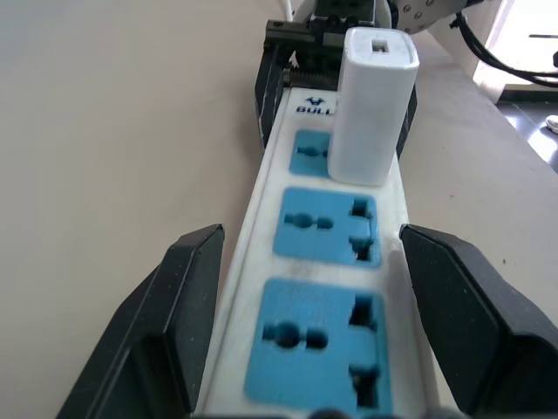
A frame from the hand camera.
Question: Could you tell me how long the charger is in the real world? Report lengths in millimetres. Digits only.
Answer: 57

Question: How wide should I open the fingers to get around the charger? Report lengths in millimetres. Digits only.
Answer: 23

